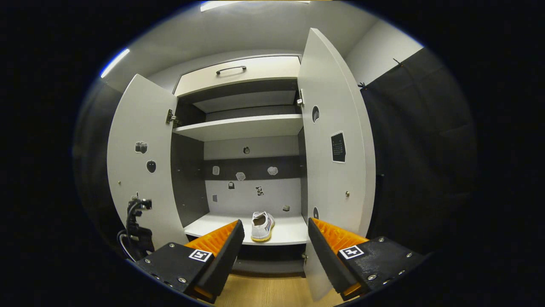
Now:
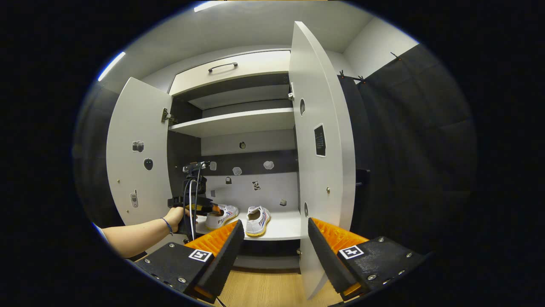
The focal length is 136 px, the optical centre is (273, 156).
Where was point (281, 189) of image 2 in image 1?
[285, 195]
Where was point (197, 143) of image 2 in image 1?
[200, 146]
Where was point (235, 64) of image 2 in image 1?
[243, 67]
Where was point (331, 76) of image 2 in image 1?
[353, 84]
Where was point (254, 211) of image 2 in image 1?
[259, 216]
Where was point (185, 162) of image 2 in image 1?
[187, 165]
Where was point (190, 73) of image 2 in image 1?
[196, 75]
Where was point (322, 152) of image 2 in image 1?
[341, 159]
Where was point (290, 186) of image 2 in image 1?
[293, 191]
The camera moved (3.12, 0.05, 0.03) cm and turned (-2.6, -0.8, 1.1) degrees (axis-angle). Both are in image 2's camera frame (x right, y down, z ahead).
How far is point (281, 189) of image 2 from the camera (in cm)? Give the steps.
In image 1: (285, 195)
Lens distortion: too large to triangulate
Depth by eye ≈ 71.6 cm
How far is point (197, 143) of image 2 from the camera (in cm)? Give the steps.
In image 1: (200, 146)
Lens distortion: too large to triangulate
Depth by eye ≈ 65.5 cm
